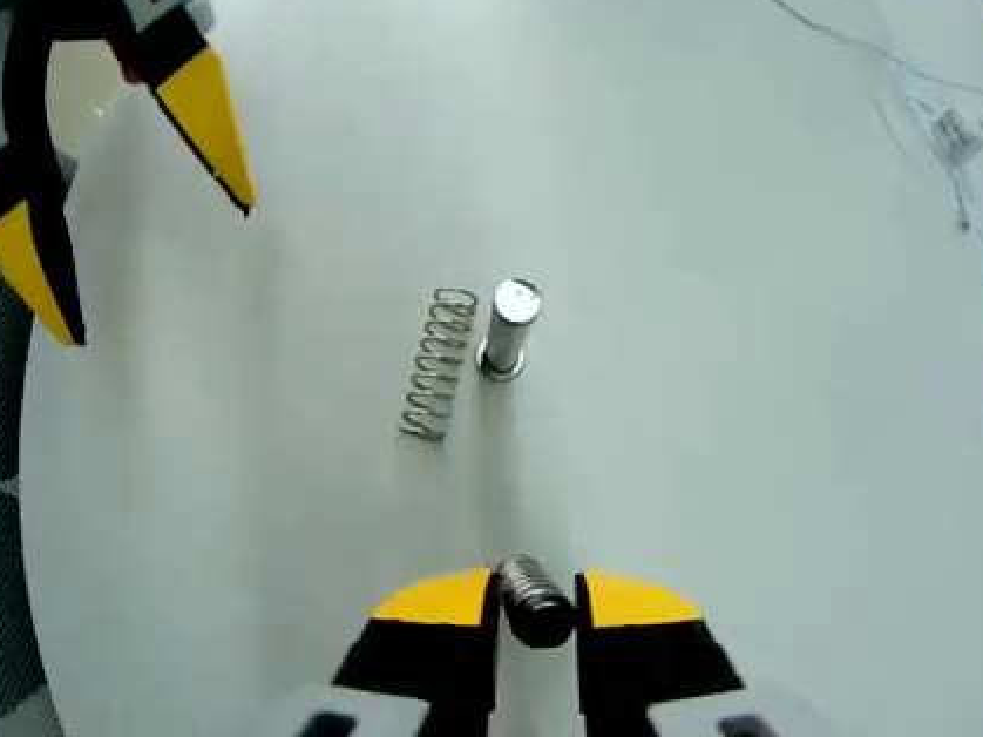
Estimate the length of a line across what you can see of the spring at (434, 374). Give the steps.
True span: about 5.4 cm
Opposite edges: (420, 436), (455, 290)
Apparent span = sqrt((455 - 420)^2 + (436 - 290)^2) = 150 px
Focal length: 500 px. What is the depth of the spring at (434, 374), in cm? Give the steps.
Depth = focal length * true span / apparent span = 500 * 5.4 / 150 = 18.0 cm
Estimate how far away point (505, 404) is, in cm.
16.9
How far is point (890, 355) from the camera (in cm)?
20.6
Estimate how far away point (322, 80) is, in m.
0.20
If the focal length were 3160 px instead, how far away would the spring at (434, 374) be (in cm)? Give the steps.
Depth = focal length * true span / apparent span = 3160 * 5.4 / 150 = 113.8 cm
